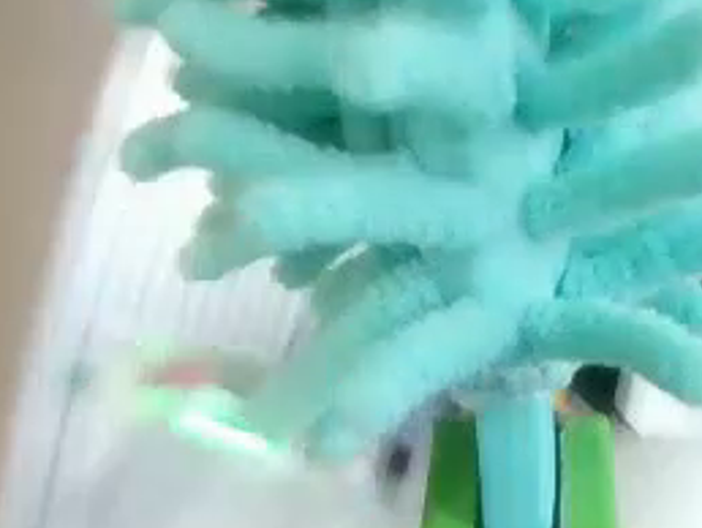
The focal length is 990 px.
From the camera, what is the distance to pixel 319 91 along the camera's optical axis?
0.350 ft

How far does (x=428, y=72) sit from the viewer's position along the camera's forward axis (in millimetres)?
97

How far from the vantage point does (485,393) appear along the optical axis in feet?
0.402

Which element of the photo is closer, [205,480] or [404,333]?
[404,333]

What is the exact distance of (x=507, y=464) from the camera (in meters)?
0.123

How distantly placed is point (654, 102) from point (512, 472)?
5.0 cm

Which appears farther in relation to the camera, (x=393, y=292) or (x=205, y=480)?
(x=205, y=480)

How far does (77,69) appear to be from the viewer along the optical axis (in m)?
0.454

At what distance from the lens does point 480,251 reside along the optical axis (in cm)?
10.9

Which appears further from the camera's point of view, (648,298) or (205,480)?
(205,480)

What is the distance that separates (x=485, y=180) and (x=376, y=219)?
0.013 m

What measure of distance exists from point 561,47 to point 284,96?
0.031 m

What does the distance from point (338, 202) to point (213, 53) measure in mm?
22

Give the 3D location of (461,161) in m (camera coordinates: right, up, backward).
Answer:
(0.012, 0.011, -0.105)

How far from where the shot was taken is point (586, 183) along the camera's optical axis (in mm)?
108

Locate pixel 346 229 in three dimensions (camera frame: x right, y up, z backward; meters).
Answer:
(0.000, 0.004, -0.103)

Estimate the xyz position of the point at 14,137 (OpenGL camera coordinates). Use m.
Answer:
(-0.154, 0.056, -0.432)

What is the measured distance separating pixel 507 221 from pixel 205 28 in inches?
1.58

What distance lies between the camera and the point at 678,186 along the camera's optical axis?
107 mm

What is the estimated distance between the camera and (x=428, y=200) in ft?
0.344

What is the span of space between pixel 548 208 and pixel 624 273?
0.56 inches
